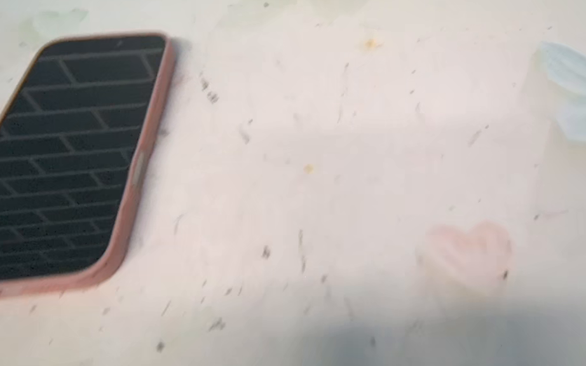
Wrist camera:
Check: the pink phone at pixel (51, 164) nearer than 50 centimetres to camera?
Yes.
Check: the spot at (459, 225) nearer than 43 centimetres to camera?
Yes.
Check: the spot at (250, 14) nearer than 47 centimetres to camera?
Yes.
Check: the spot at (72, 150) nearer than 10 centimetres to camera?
No.
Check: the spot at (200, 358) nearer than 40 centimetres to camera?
Yes.
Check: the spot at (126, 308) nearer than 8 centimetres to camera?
No.
